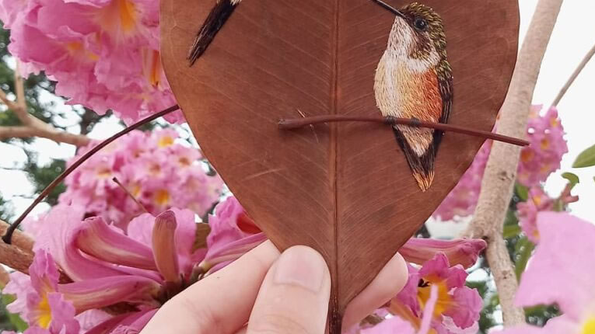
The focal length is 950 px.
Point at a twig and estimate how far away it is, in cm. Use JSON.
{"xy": [397, 121], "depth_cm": 25.1}
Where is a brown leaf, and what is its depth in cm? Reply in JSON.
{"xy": [333, 15], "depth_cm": 25.6}
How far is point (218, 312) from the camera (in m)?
0.277
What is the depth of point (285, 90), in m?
0.251
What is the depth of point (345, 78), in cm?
25.4
